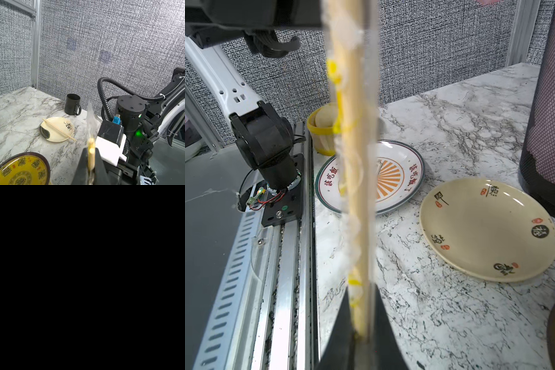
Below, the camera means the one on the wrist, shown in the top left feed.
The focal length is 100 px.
Q: Relative to the camera, is point x=132, y=39 farther off than point x=44, y=140? Reply YES or NO.
A: YES
Q: Let me know the depth of point x=175, y=178.
A: 426 mm
Q: Please report the distance between the lens and point x=45, y=28.
A: 683 mm
Q: What's the depth of point x=85, y=48 in this frame?
A: 650 mm
Q: How far away does point x=55, y=82 sit from the point where this was shot?
A: 773 mm
